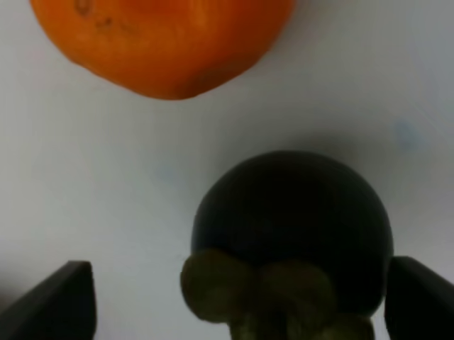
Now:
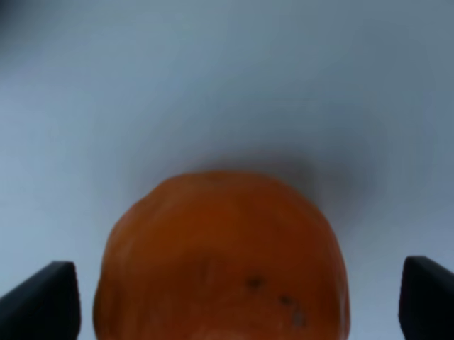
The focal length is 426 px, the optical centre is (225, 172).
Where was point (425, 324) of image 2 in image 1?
on the gripper
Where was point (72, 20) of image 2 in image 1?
out of view
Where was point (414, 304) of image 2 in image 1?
on the gripper
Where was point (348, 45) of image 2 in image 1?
out of view
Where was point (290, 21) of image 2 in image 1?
out of view
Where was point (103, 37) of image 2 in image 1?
out of view
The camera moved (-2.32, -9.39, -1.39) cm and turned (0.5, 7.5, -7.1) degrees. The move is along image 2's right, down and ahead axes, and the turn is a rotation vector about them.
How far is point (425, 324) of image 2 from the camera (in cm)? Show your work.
In image 1: it moves with the camera, so can't triangulate
Estimated depth ≈ 10.5 cm
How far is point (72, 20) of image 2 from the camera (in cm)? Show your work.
In image 1: out of view, so can't triangulate
Estimated depth ≈ 14.3 cm
